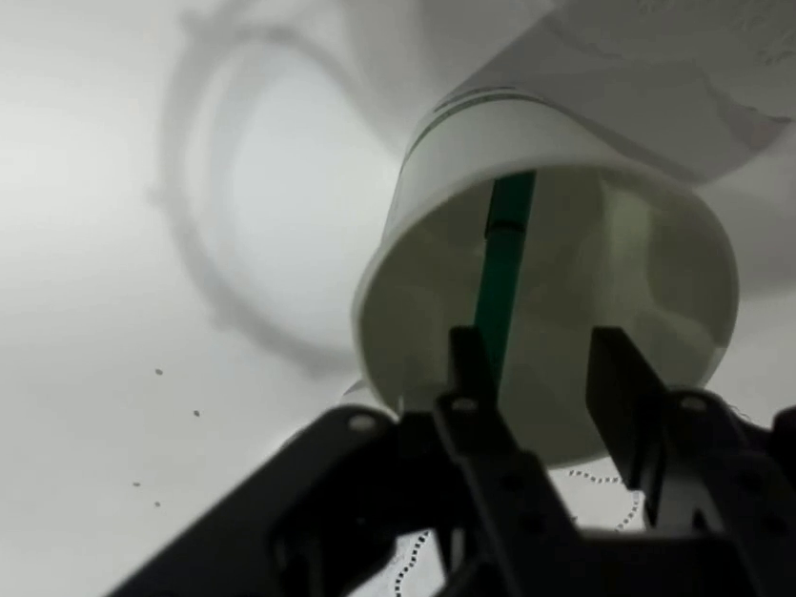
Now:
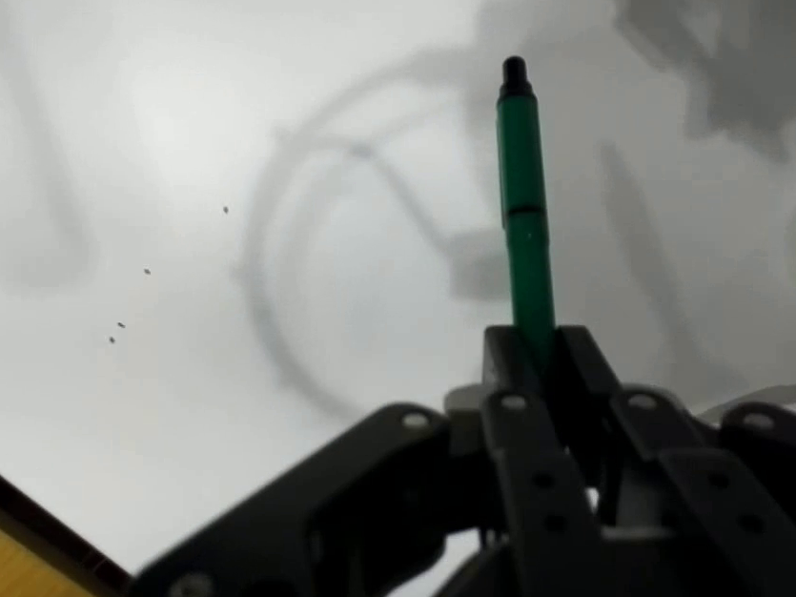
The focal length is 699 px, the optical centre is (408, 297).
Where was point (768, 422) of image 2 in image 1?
on the gripper
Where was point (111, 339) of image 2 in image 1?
out of view
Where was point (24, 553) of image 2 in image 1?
out of view
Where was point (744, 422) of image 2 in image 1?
on the gripper
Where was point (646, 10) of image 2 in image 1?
out of view
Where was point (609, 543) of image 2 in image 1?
on the gripper
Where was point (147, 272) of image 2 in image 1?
out of view
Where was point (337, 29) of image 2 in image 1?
out of view
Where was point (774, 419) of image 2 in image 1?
on the gripper
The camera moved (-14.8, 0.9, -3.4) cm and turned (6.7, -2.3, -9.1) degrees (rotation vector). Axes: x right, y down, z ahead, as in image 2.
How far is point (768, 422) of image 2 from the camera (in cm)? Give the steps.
Same point in image 1: it moves with the camera, so can't triangulate
Depth ≈ 11.8 cm
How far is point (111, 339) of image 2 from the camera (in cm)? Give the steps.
Same point in image 1: out of view, so can't triangulate
Depth ≈ 33.3 cm
